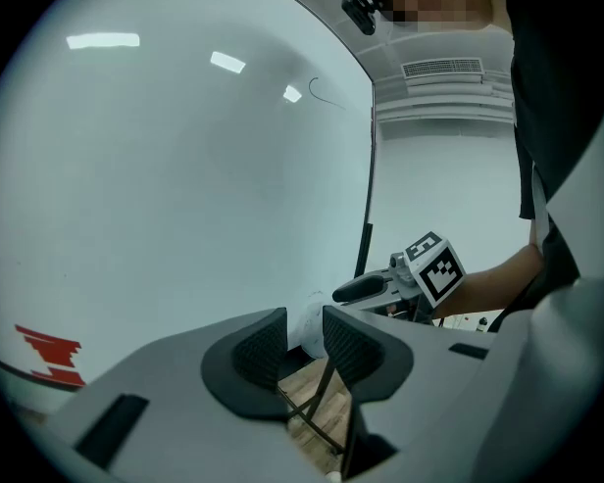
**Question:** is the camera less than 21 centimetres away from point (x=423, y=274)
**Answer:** Yep.

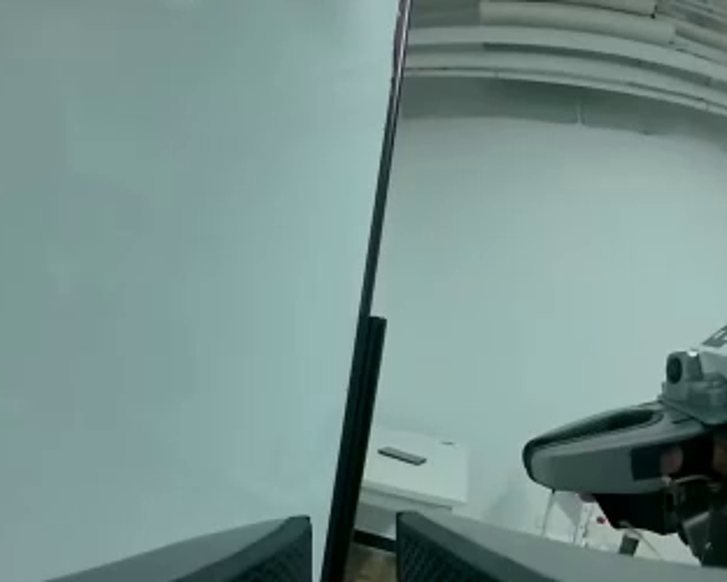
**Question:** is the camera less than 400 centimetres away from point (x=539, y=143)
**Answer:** Yep.

